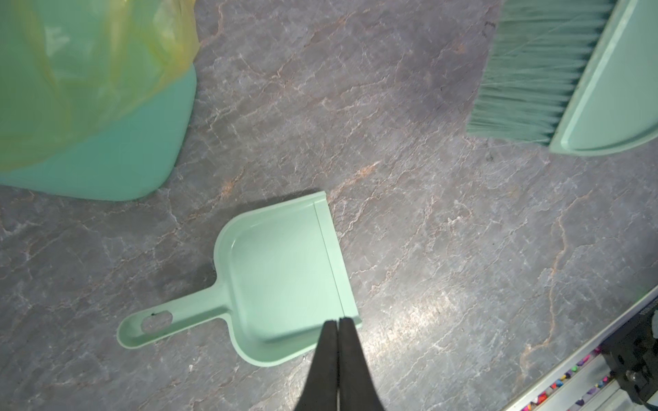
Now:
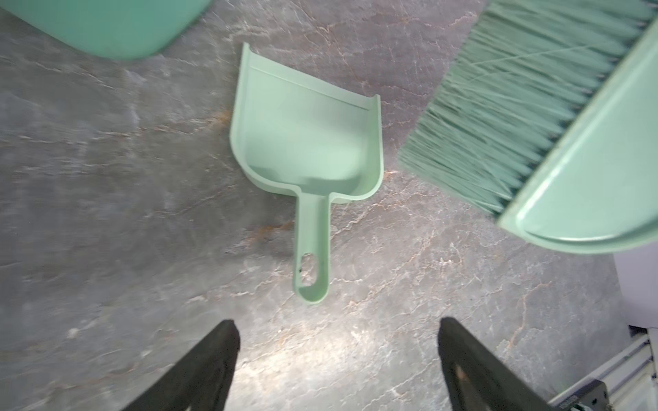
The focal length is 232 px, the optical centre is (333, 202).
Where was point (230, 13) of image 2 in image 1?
[204, 109]
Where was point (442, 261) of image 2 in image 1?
[450, 220]
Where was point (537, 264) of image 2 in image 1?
[566, 180]
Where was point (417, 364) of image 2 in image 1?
[453, 318]
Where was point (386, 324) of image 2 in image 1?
[411, 293]
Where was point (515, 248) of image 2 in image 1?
[532, 175]
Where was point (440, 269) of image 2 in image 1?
[450, 228]
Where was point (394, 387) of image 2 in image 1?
[435, 343]
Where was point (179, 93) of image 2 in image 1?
[193, 187]
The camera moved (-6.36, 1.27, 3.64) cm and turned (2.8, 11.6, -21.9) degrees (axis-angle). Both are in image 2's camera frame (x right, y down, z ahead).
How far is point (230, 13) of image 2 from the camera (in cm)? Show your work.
In image 1: (204, 109)
Lens distortion: small, but non-square pixels can throw off triangulation
Depth by eye: about 21.7 cm
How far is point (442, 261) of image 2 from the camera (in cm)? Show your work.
In image 1: (450, 220)
Lens distortion: small
Corrected for the turn = (450, 220) rotated by (-2.8, -11.6, 21.9) degrees = (382, 261)
Shift in x = 382 - 442 = -60 px
Pixels from centre = 382 - 333 = 49 px
Depth = (focal length * move right - pixels from centre * move ahead) / shift = (232 * (-6.36) - 49 * 3.64) / (-60) = (-1475.52 - 178.36) / (-60) = -1653.88 / (-60) = 27.6 cm
